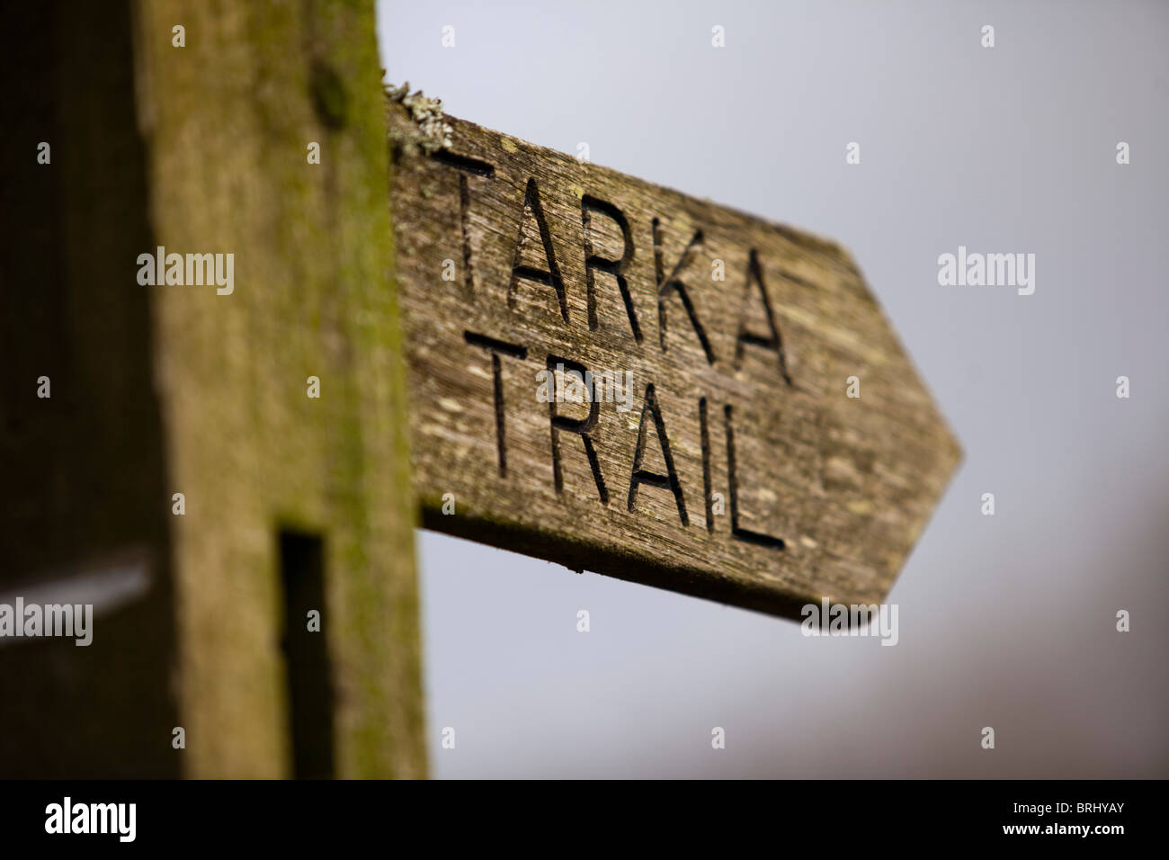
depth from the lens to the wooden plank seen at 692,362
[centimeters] 85.9 centimeters.
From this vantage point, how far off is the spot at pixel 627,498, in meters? 0.812 meters.
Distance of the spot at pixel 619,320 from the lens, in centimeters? 82.8 centimeters.
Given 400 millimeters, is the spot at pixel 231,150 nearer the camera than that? No.
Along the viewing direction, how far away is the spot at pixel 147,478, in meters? 0.587 meters.
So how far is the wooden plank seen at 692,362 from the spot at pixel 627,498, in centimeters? 7.6 centimeters.
